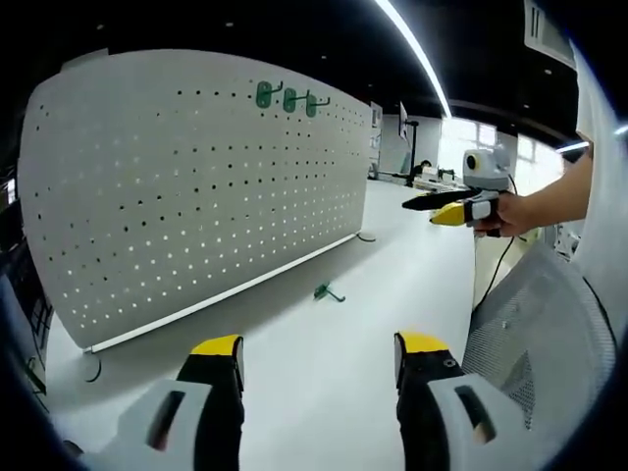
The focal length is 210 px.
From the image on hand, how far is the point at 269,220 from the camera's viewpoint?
1.118ft

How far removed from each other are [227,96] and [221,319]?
0.314m

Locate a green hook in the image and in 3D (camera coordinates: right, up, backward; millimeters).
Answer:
(329, 291), at (20, -87, -343)

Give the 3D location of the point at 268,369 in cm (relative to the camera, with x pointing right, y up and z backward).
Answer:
(-5.7, -15.1, -20.4)

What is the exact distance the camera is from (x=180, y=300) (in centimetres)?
24.8

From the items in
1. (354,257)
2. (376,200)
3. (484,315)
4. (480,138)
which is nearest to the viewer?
(484,315)

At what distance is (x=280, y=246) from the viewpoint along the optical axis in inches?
14.97

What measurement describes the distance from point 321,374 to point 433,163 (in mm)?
5791

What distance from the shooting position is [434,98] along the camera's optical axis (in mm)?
3465

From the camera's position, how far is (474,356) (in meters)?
0.214

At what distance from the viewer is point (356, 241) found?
0.563m

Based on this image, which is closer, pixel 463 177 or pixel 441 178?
pixel 463 177

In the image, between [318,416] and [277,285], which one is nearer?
[318,416]

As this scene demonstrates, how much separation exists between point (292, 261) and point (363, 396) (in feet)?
0.968

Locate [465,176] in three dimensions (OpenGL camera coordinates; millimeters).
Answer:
(249, 108, -272)

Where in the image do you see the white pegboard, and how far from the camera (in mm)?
(196, 186), 227 mm

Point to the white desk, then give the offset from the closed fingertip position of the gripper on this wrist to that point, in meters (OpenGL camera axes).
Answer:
(323, 374), offset (0.009, -0.104, -0.079)

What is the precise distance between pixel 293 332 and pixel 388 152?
549.2 cm

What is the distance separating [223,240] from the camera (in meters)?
0.284

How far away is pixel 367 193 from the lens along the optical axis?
4.143 ft
